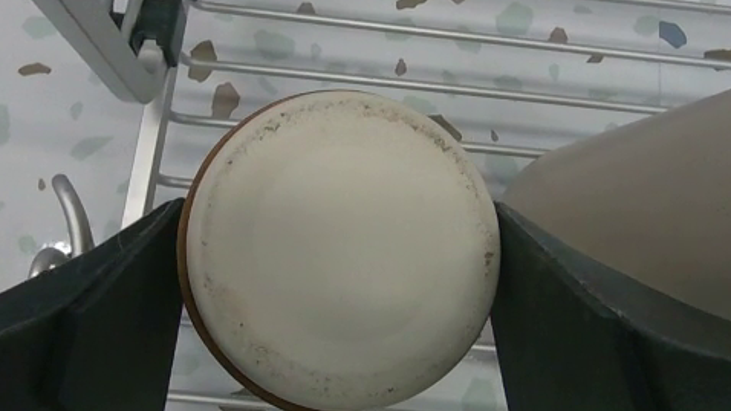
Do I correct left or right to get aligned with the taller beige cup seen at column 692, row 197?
Right for the taller beige cup seen at column 692, row 197.
